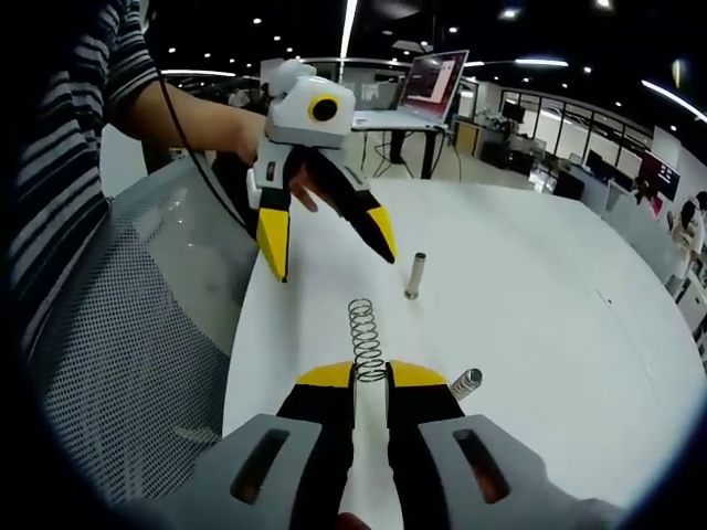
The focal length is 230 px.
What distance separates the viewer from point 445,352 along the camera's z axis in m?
0.208

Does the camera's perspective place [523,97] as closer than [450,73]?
No

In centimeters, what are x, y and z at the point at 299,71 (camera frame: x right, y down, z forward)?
(-5.6, -17.0, 15.1)

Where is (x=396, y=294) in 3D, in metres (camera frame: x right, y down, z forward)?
(0.039, 0.037, 0.270)

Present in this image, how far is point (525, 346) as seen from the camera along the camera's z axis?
8.13 inches

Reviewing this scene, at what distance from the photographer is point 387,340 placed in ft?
0.722

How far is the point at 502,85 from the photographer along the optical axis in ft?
12.603

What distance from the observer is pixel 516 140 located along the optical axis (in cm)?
377.3

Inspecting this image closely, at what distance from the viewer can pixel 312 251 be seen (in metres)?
0.330

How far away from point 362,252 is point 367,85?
5812mm

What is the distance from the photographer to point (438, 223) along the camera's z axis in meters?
0.410

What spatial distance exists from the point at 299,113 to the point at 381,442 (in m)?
0.271

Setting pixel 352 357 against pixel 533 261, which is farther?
pixel 533 261

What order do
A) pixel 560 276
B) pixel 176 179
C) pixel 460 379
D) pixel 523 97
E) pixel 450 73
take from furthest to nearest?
pixel 523 97 → pixel 450 73 → pixel 560 276 → pixel 176 179 → pixel 460 379

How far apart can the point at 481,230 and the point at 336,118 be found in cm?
34.3

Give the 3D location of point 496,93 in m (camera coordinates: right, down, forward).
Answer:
(3.390, -4.295, 4.028)

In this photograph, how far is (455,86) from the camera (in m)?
0.454

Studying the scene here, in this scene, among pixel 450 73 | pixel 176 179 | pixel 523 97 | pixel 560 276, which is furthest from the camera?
pixel 523 97

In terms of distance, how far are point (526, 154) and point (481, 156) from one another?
42.87 inches

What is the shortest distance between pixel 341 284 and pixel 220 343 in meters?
0.163

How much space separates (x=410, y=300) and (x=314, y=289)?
0.113m

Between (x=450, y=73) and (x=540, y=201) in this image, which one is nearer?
(x=450, y=73)

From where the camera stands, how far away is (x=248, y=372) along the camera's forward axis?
0.181m
